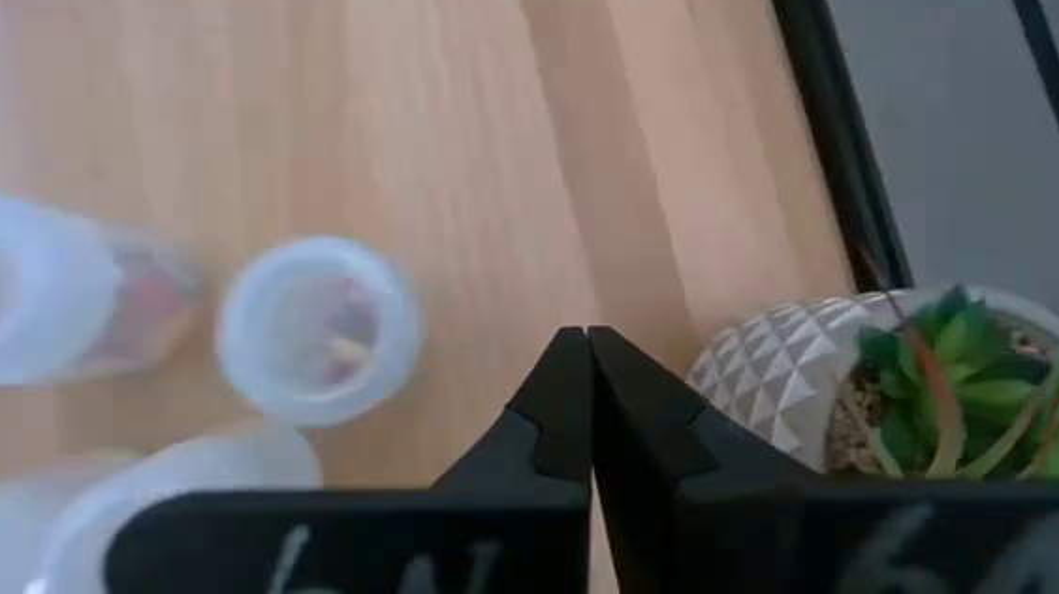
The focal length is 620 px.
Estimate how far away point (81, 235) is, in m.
0.107
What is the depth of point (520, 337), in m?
0.160
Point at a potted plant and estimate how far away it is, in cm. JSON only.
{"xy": [907, 384], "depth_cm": 19.3}
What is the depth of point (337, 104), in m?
0.161
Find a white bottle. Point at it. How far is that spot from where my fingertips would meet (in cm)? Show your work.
Where the fingertips would meet: at (591, 359), depth: about 10.9 cm
White bottle: at (68, 299), depth: about 10.0 cm
Ahead = object depth - fingertip depth = 10.0 - 10.9 = -0.9 cm
Right of the fingertips: about -8.7 cm
Down from the fingertips: about -1.1 cm
Total distance = sqrt(ahead^2 + right^2 + down^2) = sqrt((-0.9)^2 + (-8.7)^2 + (-1.1)^2) = 8.8 cm
